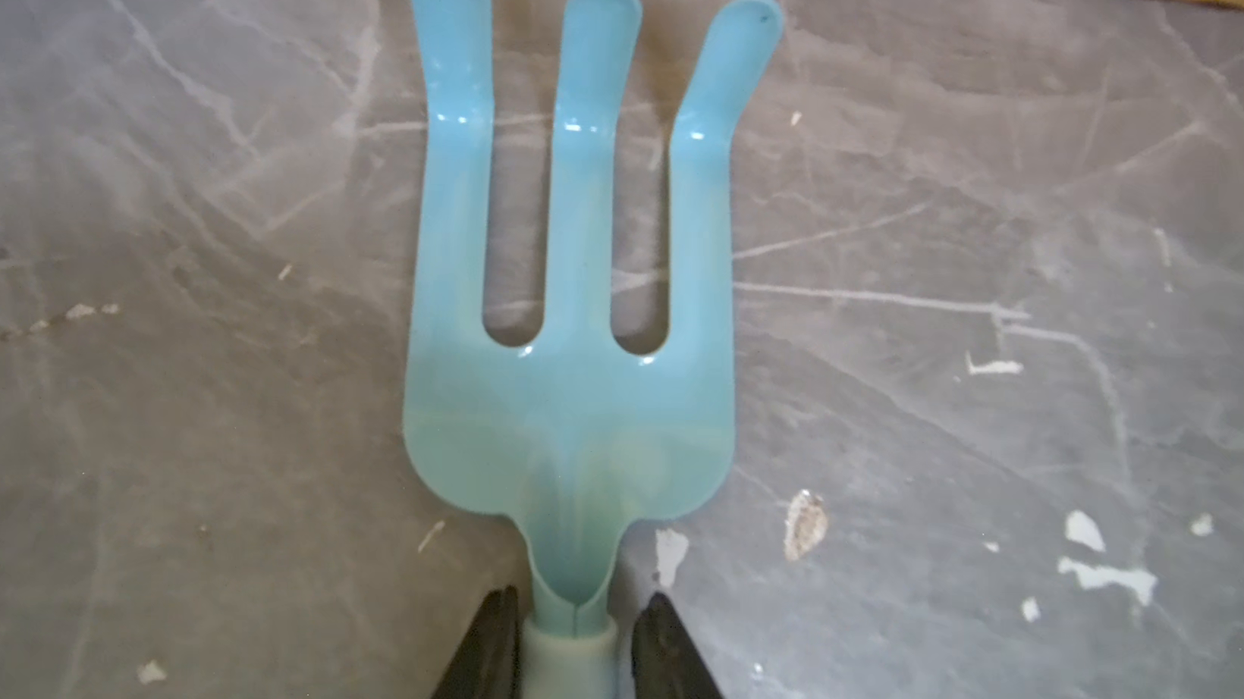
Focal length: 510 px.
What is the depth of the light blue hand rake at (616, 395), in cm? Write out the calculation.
True size ≈ 6.7 cm
Edges: (406, 373), (734, 408)
Size in the image = √((734 − 406)² + (408 − 373)²) = 330 px
Distance = focal length × true size / size in the image = 510 × 6.7 / 330 = 10.4 cm
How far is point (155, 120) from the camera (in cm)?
10.4
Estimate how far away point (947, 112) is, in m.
0.121
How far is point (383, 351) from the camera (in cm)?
10.3
